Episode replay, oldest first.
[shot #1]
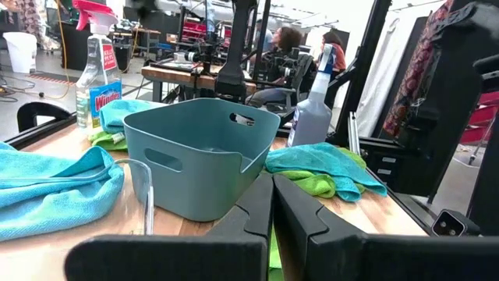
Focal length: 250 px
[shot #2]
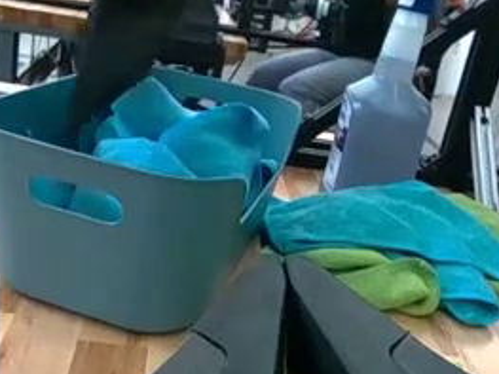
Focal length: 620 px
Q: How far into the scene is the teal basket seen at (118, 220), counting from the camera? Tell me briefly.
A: The depth is 14.6 inches.
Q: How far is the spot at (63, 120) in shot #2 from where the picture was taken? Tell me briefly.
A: 18.5 inches.
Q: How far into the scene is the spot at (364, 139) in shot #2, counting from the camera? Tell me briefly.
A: Roughly 25.1 inches.
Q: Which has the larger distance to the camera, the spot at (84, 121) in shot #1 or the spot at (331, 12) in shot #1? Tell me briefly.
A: Probably the spot at (331, 12) in shot #1.
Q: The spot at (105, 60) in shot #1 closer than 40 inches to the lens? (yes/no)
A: Yes.
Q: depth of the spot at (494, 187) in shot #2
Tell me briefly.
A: It's about 29.8 inches away.
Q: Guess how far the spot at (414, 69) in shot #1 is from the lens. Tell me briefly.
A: Estimated at 100.6 inches.
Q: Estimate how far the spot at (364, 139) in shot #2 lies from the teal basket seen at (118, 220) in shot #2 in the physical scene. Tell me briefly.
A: ~13.4 inches
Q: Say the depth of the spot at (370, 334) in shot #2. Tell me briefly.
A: 2.9 inches or so.
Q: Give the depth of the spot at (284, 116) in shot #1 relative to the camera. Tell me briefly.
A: I'd say 30.5 inches.
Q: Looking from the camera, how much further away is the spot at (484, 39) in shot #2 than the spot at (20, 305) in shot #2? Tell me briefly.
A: That's about 13.7 inches.
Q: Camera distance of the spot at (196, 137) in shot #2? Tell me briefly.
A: About 17.6 inches.
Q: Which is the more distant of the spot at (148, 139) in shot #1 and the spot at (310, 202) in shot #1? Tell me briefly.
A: Probably the spot at (148, 139) in shot #1.
